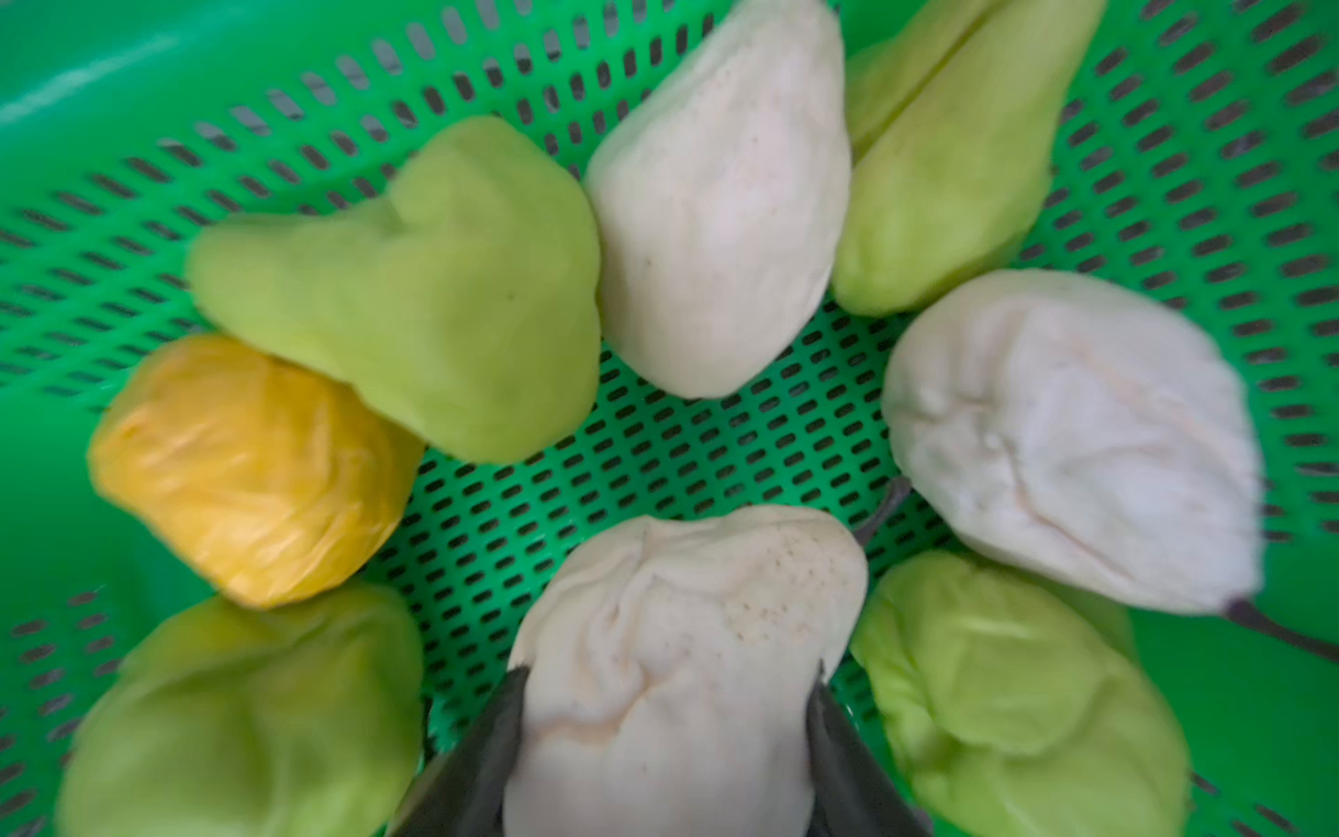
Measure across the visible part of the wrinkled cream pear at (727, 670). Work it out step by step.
Physical span ≈ 5.5 cm
Edges: (530, 670), (834, 670)
Apparent span = 834 - 530 = 304 px
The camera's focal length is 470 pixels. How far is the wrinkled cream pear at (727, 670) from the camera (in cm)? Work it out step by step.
Distance = focal length * physical span / apparent span = 470 * 5.5 / 304 = 8.5 cm
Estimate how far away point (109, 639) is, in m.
0.14
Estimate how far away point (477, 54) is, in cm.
9.7
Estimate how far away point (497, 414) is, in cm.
9.1
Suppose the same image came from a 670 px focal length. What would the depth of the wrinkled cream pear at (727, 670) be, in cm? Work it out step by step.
Distance = focal length * physical span / apparent span = 670 * 5.5 / 304 = 12.1 cm
